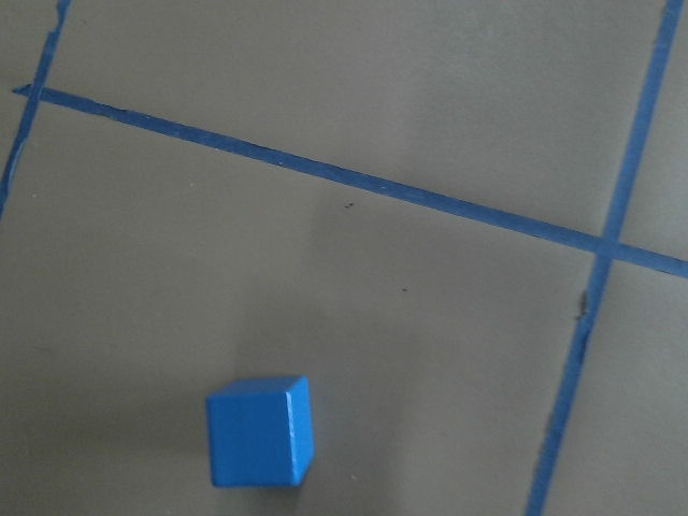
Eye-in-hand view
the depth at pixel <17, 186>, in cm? 34.9
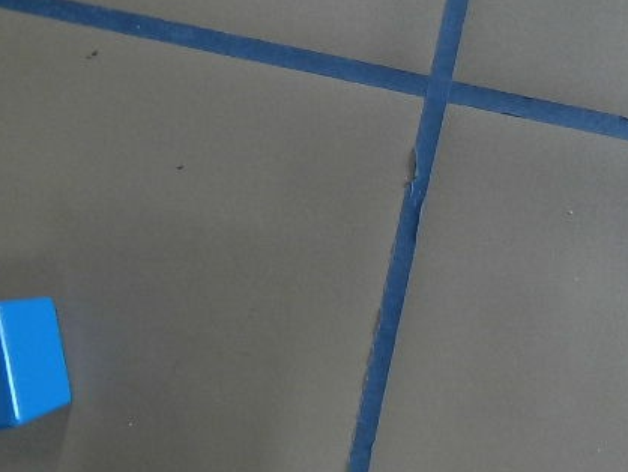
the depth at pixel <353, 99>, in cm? 32.4
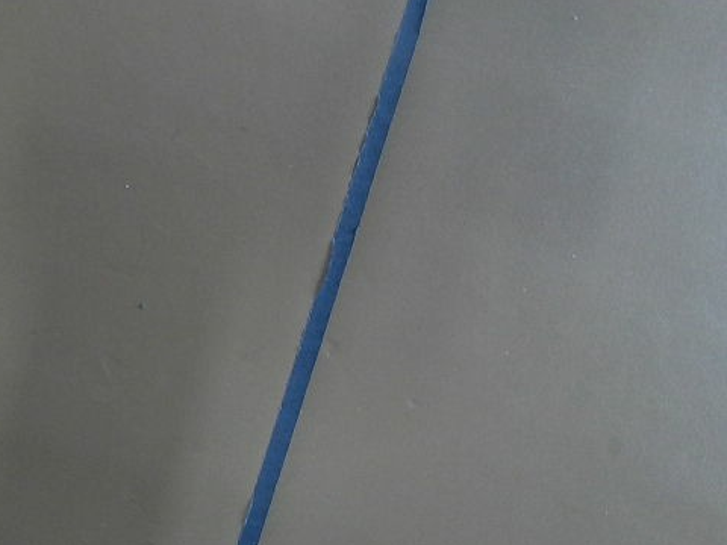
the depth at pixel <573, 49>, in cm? 33.9
